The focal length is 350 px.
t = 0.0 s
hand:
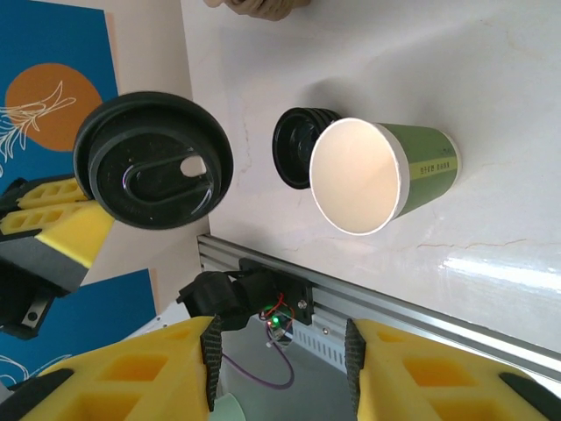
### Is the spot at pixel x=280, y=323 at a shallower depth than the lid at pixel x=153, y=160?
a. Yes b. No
b. No

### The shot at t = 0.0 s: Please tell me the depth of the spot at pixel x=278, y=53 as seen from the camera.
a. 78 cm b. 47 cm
b. 47 cm

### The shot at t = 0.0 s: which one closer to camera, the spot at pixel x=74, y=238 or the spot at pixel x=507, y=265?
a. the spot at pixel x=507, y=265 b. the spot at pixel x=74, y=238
b. the spot at pixel x=74, y=238

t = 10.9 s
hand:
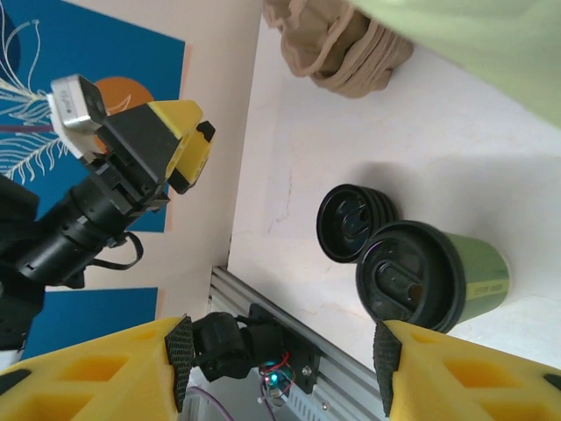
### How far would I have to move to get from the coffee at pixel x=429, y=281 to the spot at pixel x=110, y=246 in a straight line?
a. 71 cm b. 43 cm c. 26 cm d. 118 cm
c. 26 cm

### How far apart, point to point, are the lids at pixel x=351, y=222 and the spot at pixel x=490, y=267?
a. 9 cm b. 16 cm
b. 16 cm

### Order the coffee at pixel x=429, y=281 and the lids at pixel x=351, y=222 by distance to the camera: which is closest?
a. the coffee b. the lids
a. the coffee

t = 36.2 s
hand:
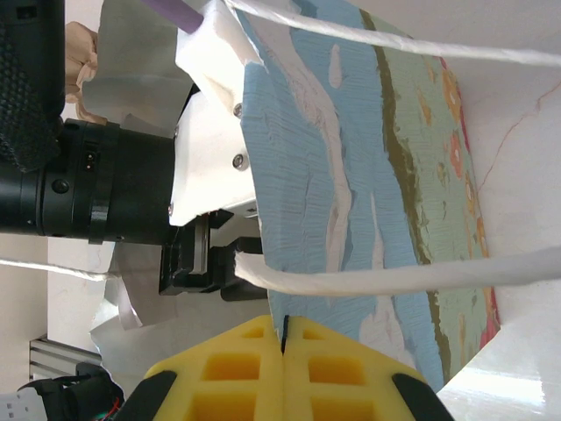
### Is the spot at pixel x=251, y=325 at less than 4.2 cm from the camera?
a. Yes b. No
b. No

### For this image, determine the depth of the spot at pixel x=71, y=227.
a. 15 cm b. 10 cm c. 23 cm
a. 15 cm

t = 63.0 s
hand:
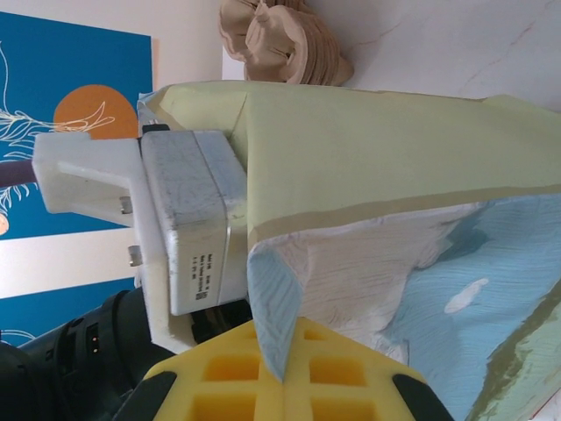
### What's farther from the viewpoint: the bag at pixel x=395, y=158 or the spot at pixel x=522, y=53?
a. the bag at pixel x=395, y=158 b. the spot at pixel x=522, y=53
b. the spot at pixel x=522, y=53

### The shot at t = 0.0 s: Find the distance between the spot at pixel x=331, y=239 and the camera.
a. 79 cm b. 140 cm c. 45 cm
c. 45 cm

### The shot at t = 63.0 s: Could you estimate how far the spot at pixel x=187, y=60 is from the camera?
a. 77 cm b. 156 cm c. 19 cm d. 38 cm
a. 77 cm

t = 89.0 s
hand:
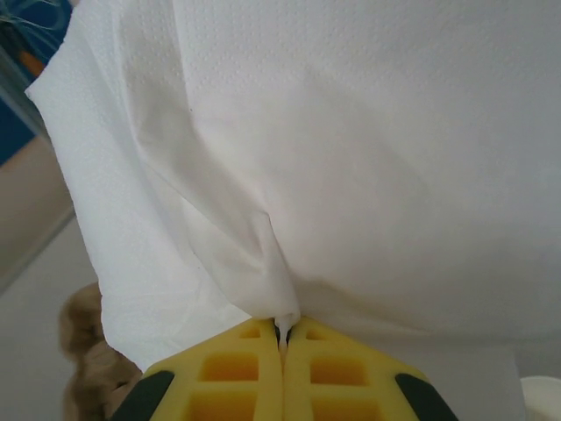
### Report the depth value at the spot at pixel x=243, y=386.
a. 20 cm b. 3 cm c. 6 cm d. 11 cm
c. 6 cm

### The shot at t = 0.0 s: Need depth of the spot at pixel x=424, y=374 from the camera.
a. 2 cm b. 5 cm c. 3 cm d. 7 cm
d. 7 cm

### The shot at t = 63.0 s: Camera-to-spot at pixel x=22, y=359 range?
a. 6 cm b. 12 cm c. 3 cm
b. 12 cm

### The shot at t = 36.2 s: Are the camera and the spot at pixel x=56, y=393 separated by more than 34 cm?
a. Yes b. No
a. Yes

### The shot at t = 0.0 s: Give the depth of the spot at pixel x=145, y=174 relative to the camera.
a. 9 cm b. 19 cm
b. 19 cm

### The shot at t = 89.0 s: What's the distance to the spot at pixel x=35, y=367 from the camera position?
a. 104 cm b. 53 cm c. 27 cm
b. 53 cm

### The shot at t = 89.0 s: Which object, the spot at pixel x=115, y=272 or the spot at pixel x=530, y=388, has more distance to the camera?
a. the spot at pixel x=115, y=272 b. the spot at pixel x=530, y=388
b. the spot at pixel x=530, y=388

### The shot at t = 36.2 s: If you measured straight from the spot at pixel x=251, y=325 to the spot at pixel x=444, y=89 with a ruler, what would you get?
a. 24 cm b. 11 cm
a. 24 cm

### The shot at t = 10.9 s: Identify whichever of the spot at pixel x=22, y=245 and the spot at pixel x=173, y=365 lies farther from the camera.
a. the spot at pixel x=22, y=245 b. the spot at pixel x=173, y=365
a. the spot at pixel x=22, y=245

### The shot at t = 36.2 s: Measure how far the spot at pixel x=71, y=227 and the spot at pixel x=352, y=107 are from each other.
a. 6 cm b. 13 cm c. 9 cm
b. 13 cm

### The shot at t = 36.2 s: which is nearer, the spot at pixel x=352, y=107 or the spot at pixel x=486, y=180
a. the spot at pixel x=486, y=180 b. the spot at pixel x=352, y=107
b. the spot at pixel x=352, y=107

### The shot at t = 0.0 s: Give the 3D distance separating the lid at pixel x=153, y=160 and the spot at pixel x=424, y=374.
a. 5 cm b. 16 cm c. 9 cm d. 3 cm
b. 16 cm

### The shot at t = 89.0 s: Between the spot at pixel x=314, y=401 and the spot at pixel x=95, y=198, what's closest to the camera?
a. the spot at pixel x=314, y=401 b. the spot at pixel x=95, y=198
a. the spot at pixel x=314, y=401

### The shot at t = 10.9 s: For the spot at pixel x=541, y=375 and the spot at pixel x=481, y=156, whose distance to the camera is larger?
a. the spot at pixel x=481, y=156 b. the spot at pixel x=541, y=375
a. the spot at pixel x=481, y=156

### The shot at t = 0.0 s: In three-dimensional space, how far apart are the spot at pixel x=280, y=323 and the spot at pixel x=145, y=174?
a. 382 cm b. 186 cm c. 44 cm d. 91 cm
c. 44 cm

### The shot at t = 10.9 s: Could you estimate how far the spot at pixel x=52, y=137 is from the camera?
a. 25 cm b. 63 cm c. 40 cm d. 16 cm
b. 63 cm

